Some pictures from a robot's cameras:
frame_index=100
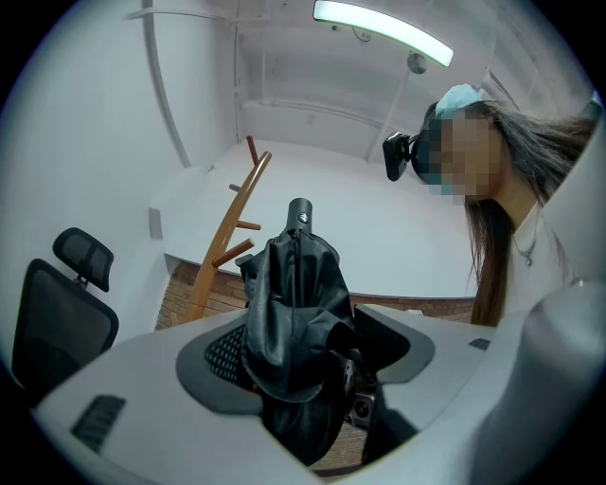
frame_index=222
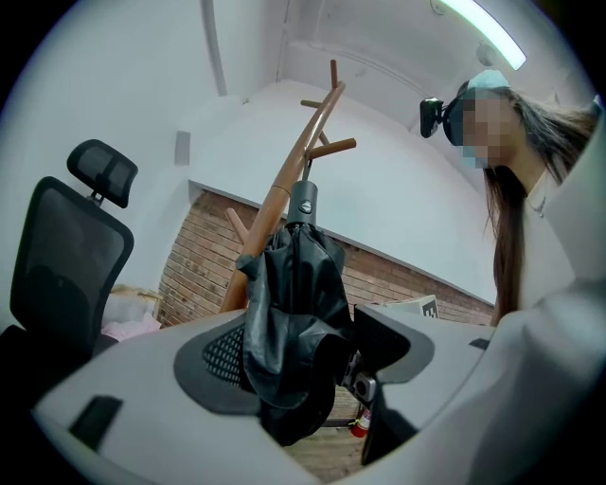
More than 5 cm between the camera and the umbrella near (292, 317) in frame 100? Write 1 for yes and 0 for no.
1

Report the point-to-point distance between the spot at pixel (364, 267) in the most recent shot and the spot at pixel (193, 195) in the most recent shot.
Just about 128.3 cm.

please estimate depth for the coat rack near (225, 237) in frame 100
27.0 cm from the camera.

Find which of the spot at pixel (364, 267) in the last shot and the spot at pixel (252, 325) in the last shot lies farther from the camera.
The more distant is the spot at pixel (364, 267) in the last shot.

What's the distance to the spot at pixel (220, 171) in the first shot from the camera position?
It's about 121.3 cm away.

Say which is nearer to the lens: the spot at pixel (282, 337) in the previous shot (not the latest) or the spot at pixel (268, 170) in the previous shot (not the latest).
Closer: the spot at pixel (282, 337) in the previous shot (not the latest)

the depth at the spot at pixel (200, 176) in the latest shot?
77.0 cm or so.

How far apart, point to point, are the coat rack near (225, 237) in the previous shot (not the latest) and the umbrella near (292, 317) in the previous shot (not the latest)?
Approximately 24.1 cm.

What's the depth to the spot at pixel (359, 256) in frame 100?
Depth: 91.1 cm.

